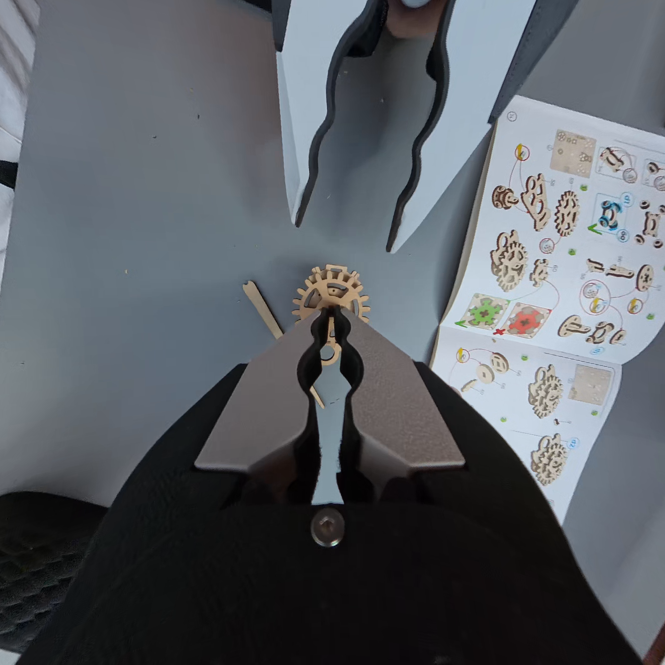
Q1. Who's farther from the camera here, the spot at 534,81 or the spot at 295,341?
A1. The spot at 534,81.

Q2. I want to know how far the spot at 351,241 is from the spot at 590,159.
A2. 0.164 meters.

Q3. How far apart, point to point, are the spot at 295,341 and the spot at 513,337?
A3. 0.171 meters.

Q4. Give me the depth of the spot at 513,337.
A4. 0.199 meters.

Q5. Distance between the spot at 534,81 and the spot at 145,263 please
A5. 0.279 meters.

